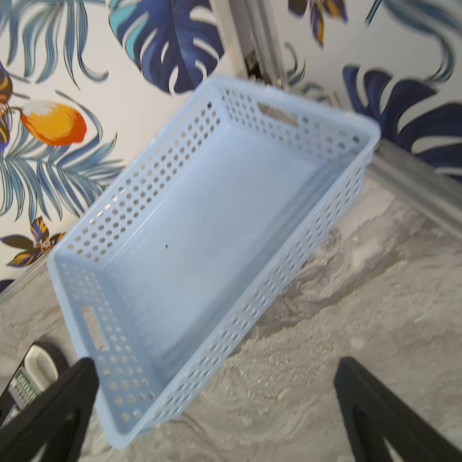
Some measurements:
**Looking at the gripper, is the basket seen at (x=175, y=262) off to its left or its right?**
left

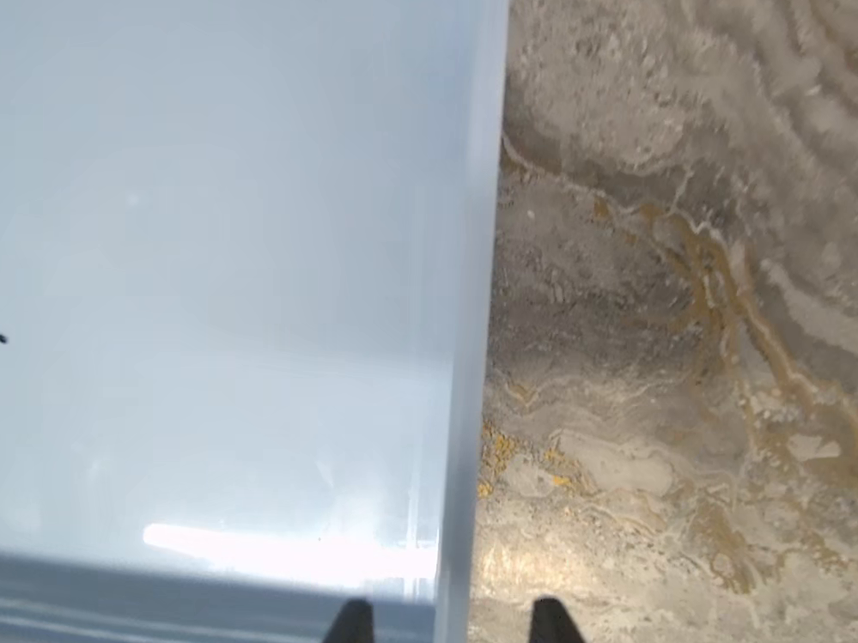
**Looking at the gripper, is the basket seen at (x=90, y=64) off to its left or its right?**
left

